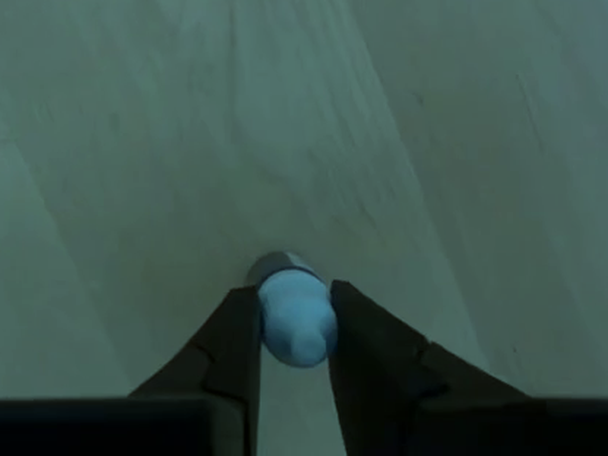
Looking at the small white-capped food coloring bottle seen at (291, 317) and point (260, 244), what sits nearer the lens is the small white-capped food coloring bottle seen at (291, 317).
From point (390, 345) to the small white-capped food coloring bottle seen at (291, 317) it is 2 centimeters.
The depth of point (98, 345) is 12 centimeters.
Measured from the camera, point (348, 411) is 9 centimeters away.
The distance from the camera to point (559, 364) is 16 centimeters.
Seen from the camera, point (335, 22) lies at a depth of 13 centimeters.
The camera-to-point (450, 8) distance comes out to 14 centimeters.
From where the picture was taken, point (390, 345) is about 7 centimeters away.
